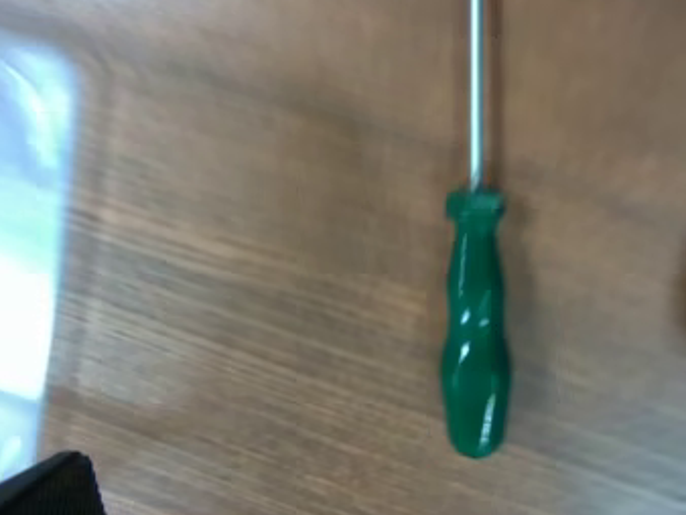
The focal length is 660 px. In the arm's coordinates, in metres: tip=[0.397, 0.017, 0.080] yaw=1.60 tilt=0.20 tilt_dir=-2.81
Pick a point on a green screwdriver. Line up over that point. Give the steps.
Green screwdriver: at (473, 368)
Spot straight below the gripper: (440, 310)
Offset right in the image ~ 0.009 m
Offset up in the image ~ -0.014 m
Image right, in the arm's axes = (cos(yaw), sin(yaw)) = (cos(1.60), sin(1.60)) = (-0.029, 1.000)
Image up, in the arm's axes = (-sin(yaw), cos(yaw)) = (-1.000, -0.029)
Move = offset right * image right + offset up * image up = 0.009 * (-0.029, 1.000) + (-0.014) * (-1.000, -0.029) = (0.014, 0.009) m
New position = tip + move = (0.397, 0.017) + (0.014, 0.009) = (0.411, 0.026) m
Distance to move = sqrt(0.014**2 + 0.009**2) = 0.017 m
Lined up before the move (within 0.02 m)? 0.017 < 0.02, so yes
